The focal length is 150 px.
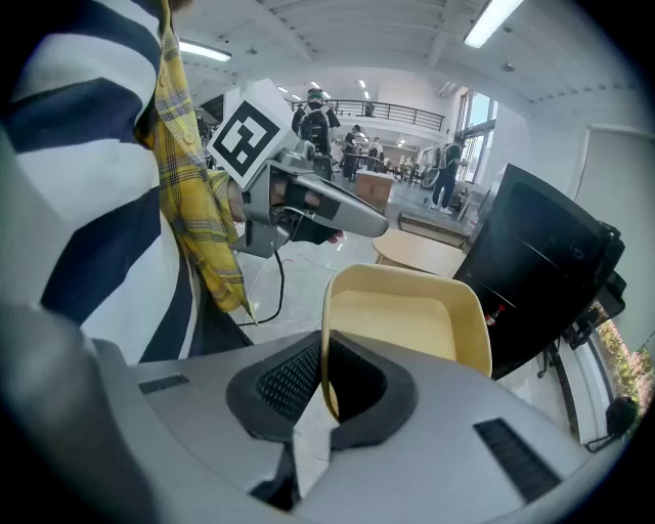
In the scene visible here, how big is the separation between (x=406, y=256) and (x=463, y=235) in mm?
1726

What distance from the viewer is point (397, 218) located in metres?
2.001

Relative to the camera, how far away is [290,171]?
122 mm

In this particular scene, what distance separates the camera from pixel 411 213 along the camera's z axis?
201.5 cm

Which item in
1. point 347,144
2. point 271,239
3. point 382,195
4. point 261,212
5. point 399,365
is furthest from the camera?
point 347,144

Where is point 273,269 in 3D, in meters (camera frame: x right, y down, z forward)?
(-0.407, 0.073, 1.129)

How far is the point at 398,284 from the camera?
0.147 meters

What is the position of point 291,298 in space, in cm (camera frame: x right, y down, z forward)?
(-23.4, 24.5, 95.8)

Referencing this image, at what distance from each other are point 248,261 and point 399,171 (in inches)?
137.51

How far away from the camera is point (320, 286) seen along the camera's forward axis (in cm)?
106.7

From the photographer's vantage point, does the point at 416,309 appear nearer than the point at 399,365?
No

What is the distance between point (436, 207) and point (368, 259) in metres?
2.072

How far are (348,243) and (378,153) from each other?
2.690 metres

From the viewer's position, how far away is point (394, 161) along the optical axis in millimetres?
2926

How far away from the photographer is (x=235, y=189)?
163 millimetres

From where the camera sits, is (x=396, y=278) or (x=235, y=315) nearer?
(x=396, y=278)

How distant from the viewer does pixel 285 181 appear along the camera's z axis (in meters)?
0.130
